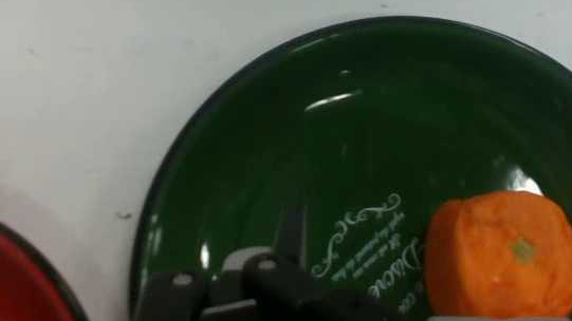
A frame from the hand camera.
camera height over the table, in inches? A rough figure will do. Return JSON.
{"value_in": 12}

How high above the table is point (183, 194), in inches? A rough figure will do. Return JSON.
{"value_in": 1}

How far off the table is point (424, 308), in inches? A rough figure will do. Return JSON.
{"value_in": 0}

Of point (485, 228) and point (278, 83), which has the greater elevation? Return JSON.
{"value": "point (485, 228)"}

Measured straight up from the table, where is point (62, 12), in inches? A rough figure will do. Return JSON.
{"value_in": 0}

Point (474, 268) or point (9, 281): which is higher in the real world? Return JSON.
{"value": "point (474, 268)"}

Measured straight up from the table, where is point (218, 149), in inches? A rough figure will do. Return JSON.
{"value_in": 1}

